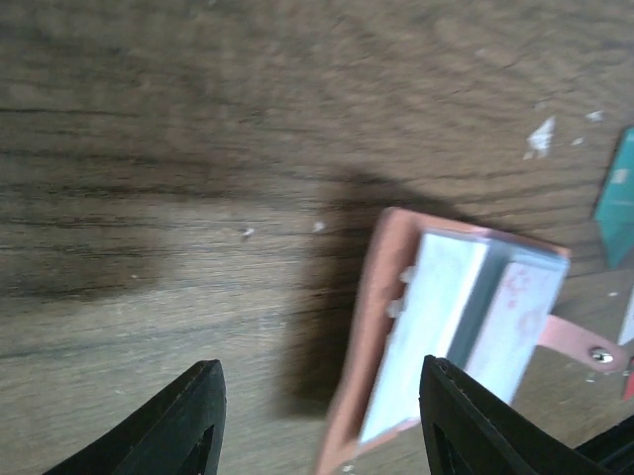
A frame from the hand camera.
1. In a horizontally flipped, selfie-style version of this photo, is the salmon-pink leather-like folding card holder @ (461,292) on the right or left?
left
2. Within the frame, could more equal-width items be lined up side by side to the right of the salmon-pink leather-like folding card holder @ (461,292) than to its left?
no
